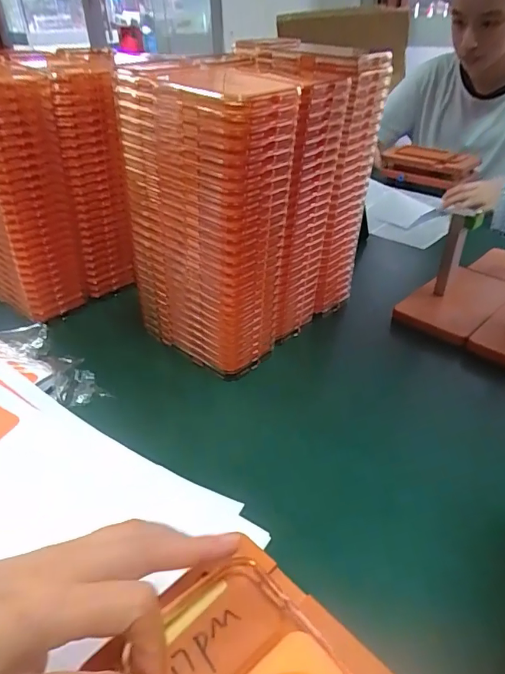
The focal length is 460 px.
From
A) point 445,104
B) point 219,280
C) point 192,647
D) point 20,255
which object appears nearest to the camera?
point 192,647

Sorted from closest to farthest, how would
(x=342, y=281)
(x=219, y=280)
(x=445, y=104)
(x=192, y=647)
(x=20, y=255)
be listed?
(x=192, y=647)
(x=219, y=280)
(x=20, y=255)
(x=342, y=281)
(x=445, y=104)

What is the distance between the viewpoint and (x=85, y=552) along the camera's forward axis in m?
0.218

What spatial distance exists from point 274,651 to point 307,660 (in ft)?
0.051

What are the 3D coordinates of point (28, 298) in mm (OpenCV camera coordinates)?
(-281, -48, 569)

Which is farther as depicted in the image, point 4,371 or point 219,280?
point 4,371

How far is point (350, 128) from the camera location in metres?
0.470

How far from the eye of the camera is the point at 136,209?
1.548 feet

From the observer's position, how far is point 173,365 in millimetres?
527

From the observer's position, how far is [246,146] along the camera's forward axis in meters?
0.355

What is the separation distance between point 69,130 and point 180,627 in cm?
49.8

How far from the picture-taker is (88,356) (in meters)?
0.535

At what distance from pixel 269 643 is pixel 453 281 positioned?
0.534 m

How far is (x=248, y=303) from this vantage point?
44.8cm

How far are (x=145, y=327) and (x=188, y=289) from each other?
13.5cm

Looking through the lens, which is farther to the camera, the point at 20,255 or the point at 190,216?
the point at 20,255

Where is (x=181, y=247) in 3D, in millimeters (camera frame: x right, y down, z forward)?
(-70, -88, 450)

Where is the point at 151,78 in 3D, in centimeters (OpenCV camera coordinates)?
(-8.6, -22.1, 38.9)

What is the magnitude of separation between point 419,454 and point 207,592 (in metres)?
0.300

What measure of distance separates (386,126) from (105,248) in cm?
98.6

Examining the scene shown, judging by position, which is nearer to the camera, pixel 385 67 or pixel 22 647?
pixel 22 647

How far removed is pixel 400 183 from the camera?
1.026 metres

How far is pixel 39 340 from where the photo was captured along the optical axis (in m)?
0.535
